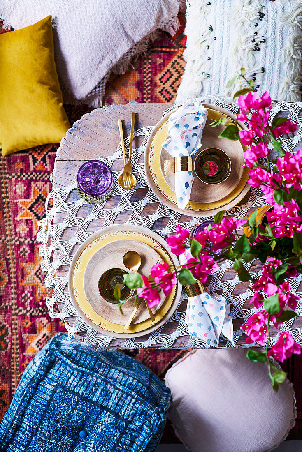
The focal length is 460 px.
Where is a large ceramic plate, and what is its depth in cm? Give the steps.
Location: (83, 262)
Endpoints: (110, 226), (127, 337)
Apparent size = sqrt((127 - 110)**2 + (337 - 226)**2) = 112 px
True size ~ 29.4 cm
Depth = focal length * true size / apparent size = 460 * 29.4 / 112 = 120.8 cm
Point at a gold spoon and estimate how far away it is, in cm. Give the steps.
Location: (134, 266)
Endpoints: (127, 329), (131, 251)
Apparent size = sqrt((131 - 127)**2 + (329 - 251)**2) = 78 px
True size ~ 20.1 cm
Depth = focal length * true size / apparent size = 460 * 20.1 / 78 = 118.5 cm
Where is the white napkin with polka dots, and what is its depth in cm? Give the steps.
Location: (185, 143)
Endpoints: (180, 208), (189, 100)
Apparent size = sqrt((189 - 180)**2 + (208 - 100)**2) = 108 px
True size ~ 26.9 cm
Depth = focal length * true size / apparent size = 460 * 26.9 / 108 = 114.6 cm
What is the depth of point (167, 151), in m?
1.156
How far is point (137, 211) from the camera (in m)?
1.248
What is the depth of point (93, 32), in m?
1.613
